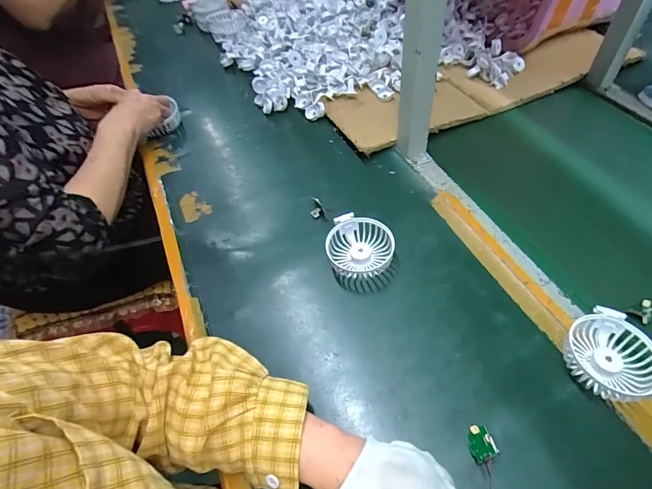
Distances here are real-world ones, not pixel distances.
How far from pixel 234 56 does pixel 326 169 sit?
38.7 cm

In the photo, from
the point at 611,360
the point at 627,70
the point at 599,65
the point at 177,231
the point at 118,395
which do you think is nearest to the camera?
the point at 118,395

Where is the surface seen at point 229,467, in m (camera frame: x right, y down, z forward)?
(-0.084, 0.199, 0.346)

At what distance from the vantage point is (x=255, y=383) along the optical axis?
1.195 feet

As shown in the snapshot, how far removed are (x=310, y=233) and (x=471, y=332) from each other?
0.259m

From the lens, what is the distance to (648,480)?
12.44 inches

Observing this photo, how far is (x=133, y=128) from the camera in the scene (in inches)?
24.77

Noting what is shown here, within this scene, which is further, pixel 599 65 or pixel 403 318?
pixel 599 65

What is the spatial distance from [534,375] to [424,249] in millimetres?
206

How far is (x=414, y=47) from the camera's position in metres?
0.489

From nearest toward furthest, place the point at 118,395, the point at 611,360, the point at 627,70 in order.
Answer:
1. the point at 118,395
2. the point at 611,360
3. the point at 627,70

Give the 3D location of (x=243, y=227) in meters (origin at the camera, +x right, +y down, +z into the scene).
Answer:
(-0.121, -0.026, 0.576)

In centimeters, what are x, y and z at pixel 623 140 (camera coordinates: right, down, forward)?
(48.7, -17.0, 57.6)

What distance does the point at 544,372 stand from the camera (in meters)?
0.389

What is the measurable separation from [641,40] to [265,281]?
106.8cm

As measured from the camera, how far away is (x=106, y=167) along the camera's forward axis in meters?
0.572

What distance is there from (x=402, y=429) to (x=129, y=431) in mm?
249

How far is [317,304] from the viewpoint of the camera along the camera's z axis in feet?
1.594

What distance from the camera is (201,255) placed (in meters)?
0.556

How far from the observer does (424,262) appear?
0.503 metres

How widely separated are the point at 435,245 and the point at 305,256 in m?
0.183

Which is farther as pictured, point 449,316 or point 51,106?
point 51,106

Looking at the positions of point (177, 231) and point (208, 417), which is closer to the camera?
point (208, 417)
